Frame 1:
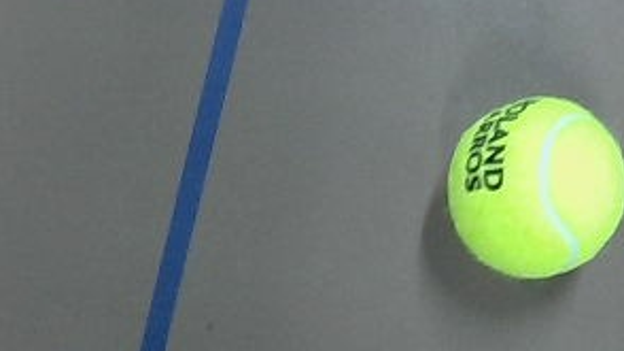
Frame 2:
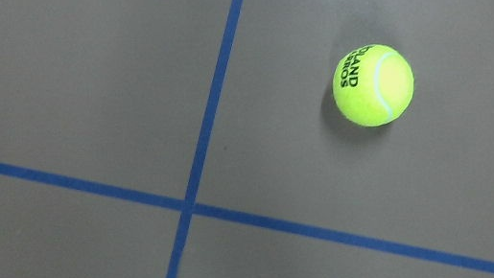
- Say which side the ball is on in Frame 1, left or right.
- right
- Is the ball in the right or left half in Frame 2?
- right
